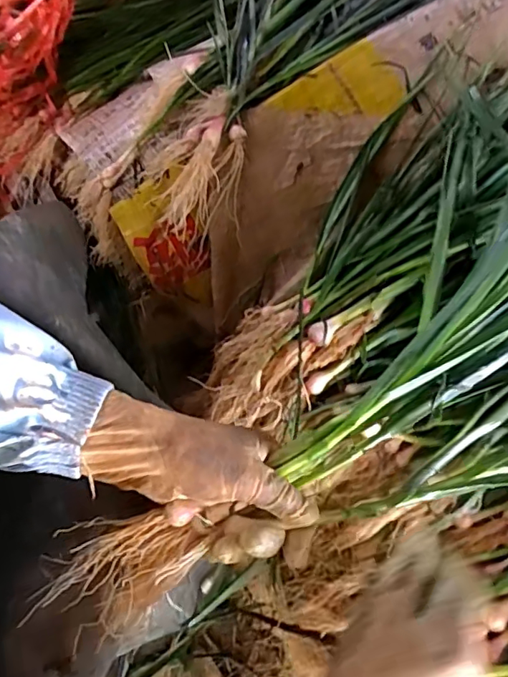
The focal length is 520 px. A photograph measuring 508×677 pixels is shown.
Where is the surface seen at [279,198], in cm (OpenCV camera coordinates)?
(2.2, -13.9, 52.8)

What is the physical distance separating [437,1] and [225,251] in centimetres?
35.4

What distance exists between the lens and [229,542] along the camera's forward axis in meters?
0.308

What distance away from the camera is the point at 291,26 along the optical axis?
0.578 m

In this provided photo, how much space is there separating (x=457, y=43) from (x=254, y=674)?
0.742 meters

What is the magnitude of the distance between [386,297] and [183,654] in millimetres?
510

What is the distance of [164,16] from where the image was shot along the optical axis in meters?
0.697

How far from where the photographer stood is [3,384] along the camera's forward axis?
27.8 cm

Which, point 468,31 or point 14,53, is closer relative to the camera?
point 468,31

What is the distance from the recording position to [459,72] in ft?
1.692

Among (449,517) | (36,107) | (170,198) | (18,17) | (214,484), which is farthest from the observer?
(36,107)

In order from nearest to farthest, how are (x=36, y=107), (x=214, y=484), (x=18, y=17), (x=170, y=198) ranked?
(x=214, y=484)
(x=170, y=198)
(x=18, y=17)
(x=36, y=107)

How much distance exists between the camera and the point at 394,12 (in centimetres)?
60.9

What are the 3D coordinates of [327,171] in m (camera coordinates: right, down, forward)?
(0.069, -0.165, 0.531)

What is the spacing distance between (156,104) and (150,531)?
1.456ft

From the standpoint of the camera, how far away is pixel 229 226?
1.703 feet

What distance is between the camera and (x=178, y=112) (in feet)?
1.796

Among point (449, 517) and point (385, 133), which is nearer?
point (449, 517)

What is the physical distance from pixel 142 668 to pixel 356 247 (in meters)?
0.563

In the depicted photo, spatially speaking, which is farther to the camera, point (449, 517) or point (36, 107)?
point (36, 107)

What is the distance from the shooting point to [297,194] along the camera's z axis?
20.90 inches

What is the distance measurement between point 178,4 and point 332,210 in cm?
41.8

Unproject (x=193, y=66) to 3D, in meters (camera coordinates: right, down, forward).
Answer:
(-0.067, -0.290, 0.556)
